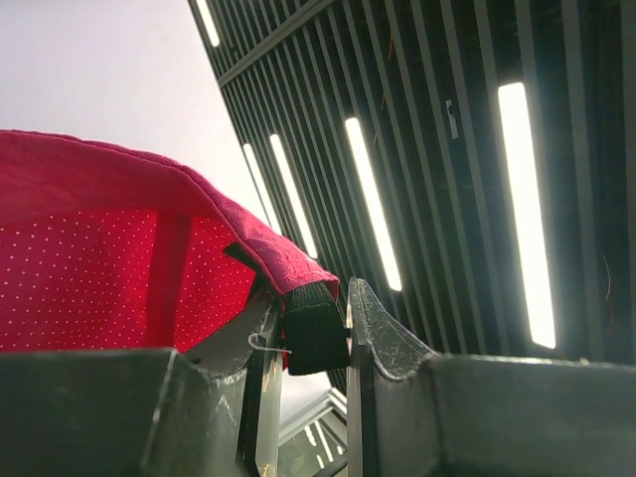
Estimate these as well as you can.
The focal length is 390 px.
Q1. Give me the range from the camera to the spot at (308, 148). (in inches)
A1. About 110.0 in.

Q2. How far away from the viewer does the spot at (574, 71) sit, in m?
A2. About 1.199 m.

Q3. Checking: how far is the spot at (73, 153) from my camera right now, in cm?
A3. About 16.2 cm.

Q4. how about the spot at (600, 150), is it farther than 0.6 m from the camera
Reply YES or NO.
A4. YES.

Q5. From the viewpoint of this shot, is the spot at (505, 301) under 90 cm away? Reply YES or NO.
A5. NO.

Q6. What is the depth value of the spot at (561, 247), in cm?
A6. About 148.1 cm.

